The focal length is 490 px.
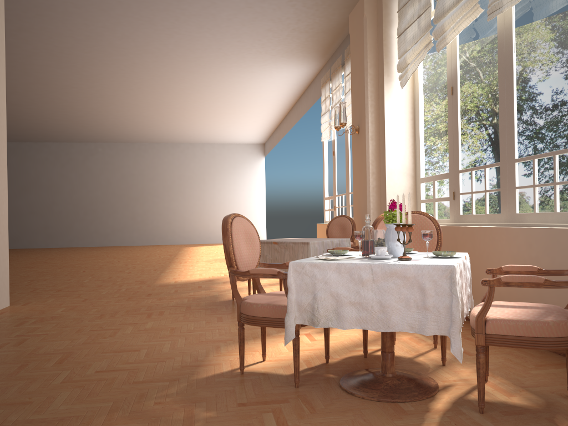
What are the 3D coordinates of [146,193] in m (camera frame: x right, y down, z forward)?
(-5.38, -1.00, 19.20)

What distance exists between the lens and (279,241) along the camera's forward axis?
4.76 metres

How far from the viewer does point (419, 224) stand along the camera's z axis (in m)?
3.40

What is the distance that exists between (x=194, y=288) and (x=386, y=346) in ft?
14.1

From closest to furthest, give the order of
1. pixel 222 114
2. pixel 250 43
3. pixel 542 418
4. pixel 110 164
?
pixel 542 418 < pixel 250 43 < pixel 222 114 < pixel 110 164

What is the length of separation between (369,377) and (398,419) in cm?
43

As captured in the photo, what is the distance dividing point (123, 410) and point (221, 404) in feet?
1.50

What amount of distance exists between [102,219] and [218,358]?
674 inches

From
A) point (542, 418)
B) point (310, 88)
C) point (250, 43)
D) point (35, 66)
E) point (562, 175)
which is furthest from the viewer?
point (310, 88)

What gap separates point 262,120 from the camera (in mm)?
15338

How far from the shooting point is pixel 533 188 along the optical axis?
354 cm

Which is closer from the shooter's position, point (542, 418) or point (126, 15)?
point (542, 418)

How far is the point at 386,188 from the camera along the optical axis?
5.46 m

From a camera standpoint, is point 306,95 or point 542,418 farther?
point 306,95

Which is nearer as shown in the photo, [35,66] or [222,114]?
[35,66]

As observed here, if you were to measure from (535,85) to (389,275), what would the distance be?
2.22 metres

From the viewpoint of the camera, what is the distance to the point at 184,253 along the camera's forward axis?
45.8 feet

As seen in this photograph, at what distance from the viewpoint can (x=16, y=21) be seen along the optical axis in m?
7.52

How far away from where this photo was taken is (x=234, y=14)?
292 inches

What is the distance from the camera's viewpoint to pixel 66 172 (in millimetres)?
18732

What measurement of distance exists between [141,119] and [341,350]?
513 inches

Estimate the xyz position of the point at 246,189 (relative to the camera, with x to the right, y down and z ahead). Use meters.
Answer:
(-1.53, -1.19, 19.81)

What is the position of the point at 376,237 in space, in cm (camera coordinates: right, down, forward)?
(50, 10, 263)
